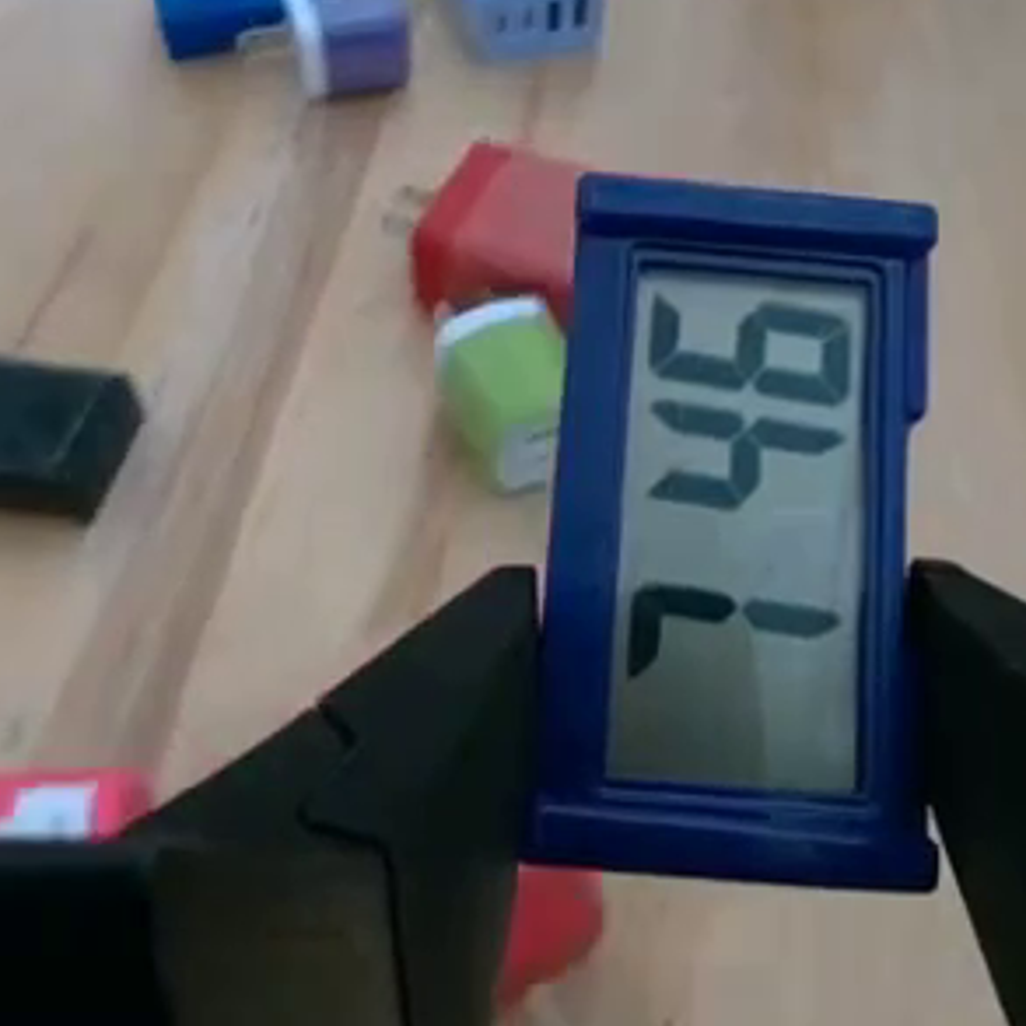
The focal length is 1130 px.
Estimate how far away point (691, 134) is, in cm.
36.2
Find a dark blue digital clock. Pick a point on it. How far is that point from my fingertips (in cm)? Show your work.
Where the fingertips would meet: pixel (720, 604), depth ≈ 10.9 cm
Dark blue digital clock: pixel (733, 523), depth ≈ 10.1 cm
Forward = object depth - fingertip depth = 10.1 - 10.9 = -0.8 cm
Right of the fingertips ≈ 0.0 cm
Down from the fingertips ≈ -0.9 cm
Straight-line distance = sqrt(forward^2 + right^2 + down^2) = sqrt((-0.8)^2 + 0.0^2 + (-0.9)^2) = 1.2 cm
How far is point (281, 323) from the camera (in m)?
0.300
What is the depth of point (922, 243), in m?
0.105
